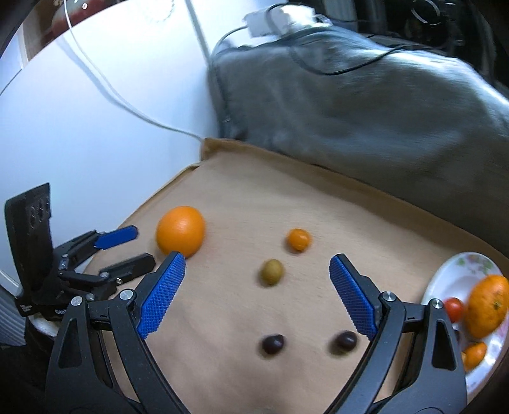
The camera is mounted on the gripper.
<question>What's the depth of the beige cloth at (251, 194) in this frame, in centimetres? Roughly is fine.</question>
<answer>~30 cm</answer>
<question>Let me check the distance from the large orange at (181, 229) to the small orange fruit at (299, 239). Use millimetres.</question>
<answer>~143 mm</answer>
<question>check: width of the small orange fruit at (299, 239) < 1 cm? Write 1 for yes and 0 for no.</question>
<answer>0</answer>
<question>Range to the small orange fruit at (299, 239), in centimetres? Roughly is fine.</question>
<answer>~22 cm</answer>
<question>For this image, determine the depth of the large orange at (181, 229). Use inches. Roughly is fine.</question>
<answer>~9 in</answer>
